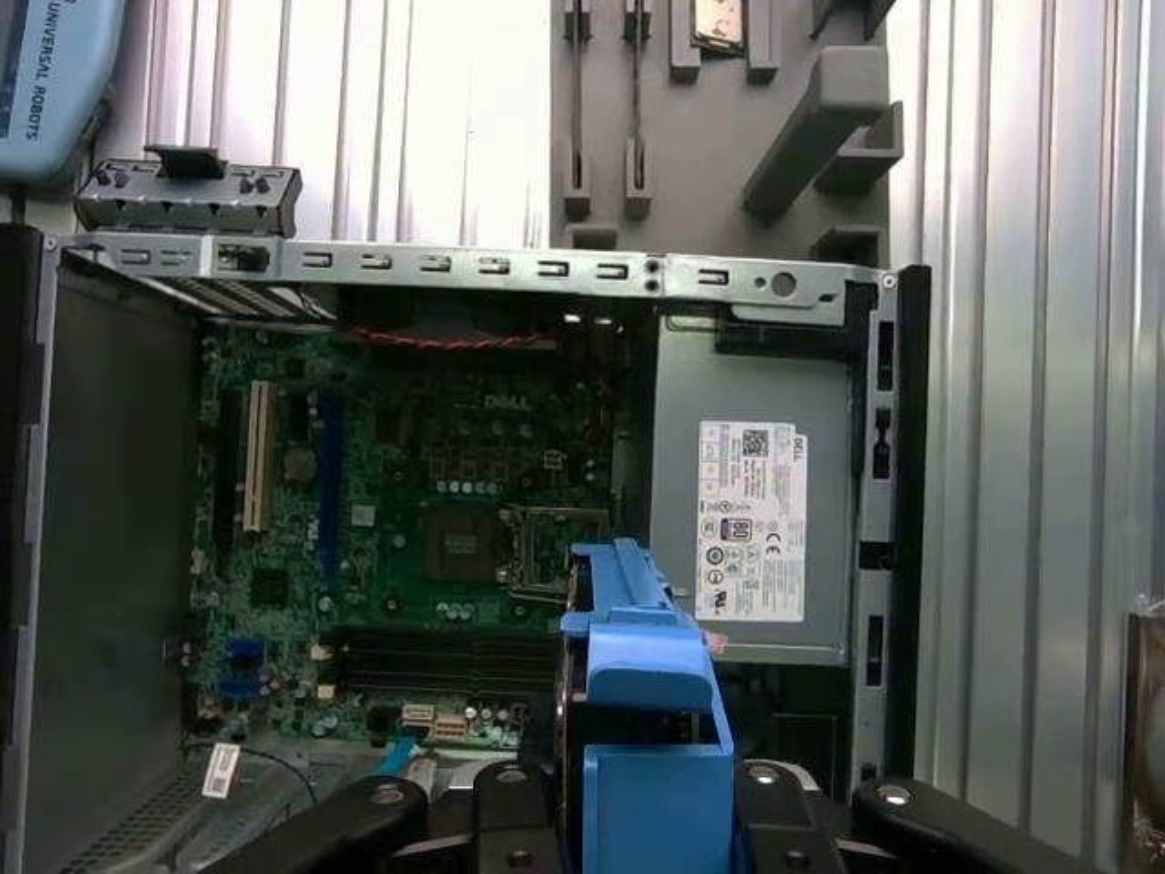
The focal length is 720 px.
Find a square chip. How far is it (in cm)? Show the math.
Position in the image: (459, 528)
Opposite edges: (459, 579), (463, 503)
Size in pixels = sqrt((463 - 459)^2 + (579 - 503)^2) = 76 px
Physical size ≈ 4.4 cm
Depth = focal length * physical size / size in pixels = 720 * 4.4 / 76 = 41.7 cm
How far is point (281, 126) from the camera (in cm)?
44.5
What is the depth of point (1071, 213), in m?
0.449
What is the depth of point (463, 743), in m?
0.416
